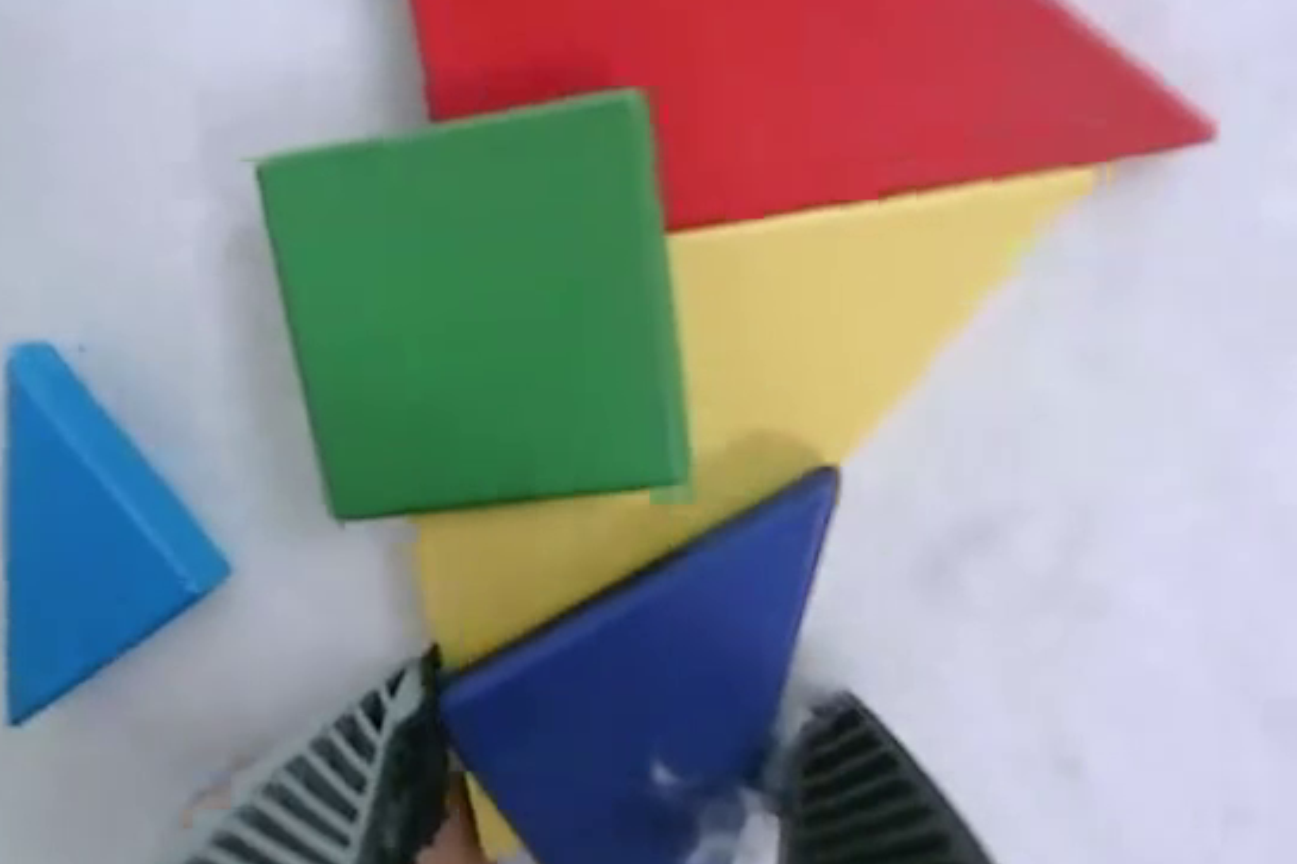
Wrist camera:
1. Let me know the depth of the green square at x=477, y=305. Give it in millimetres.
About 94 mm
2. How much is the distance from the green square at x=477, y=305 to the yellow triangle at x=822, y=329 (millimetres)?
About 33 mm
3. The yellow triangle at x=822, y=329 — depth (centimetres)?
About 10.2 cm
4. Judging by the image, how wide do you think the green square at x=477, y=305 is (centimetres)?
About 3.4 cm
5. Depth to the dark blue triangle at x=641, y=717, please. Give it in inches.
About 4.5 in
